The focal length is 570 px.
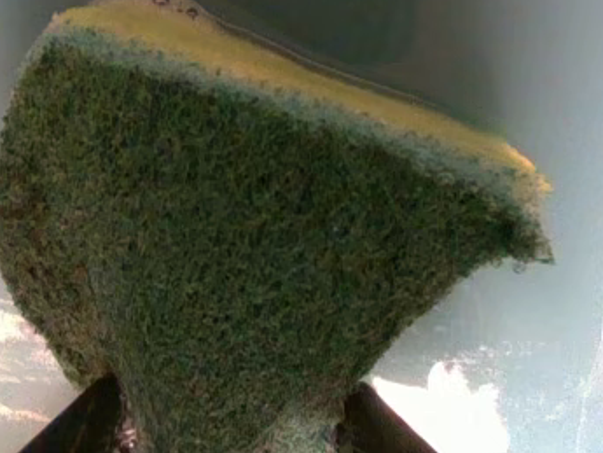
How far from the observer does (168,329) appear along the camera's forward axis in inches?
3.10

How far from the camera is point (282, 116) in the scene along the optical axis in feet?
0.223

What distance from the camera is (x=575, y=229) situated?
9.7 centimetres

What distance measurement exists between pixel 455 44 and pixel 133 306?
0.061 m

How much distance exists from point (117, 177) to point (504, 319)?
7.0cm

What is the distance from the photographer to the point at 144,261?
2.95 inches

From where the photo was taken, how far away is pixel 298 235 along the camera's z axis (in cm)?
7.4

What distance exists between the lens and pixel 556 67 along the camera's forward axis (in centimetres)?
8.8

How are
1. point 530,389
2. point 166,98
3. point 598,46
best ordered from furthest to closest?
point 530,389 → point 598,46 → point 166,98

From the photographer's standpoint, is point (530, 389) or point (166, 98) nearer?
point (166, 98)

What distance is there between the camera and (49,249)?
0.263 feet

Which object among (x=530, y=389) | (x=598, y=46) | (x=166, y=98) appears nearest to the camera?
(x=166, y=98)

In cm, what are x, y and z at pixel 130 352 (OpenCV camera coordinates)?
(-2.5, 1.8, 8.0)

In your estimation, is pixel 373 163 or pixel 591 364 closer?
pixel 373 163

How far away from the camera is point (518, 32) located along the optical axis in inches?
3.38

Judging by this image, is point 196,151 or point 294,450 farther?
point 294,450

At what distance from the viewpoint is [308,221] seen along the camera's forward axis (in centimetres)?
7.4

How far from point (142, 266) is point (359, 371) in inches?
1.40

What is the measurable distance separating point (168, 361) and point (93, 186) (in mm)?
27

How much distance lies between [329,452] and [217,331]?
30 mm

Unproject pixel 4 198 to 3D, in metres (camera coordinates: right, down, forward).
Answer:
(-0.043, -0.004, 0.078)

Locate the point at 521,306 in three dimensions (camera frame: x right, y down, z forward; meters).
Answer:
(0.037, 0.014, 0.102)
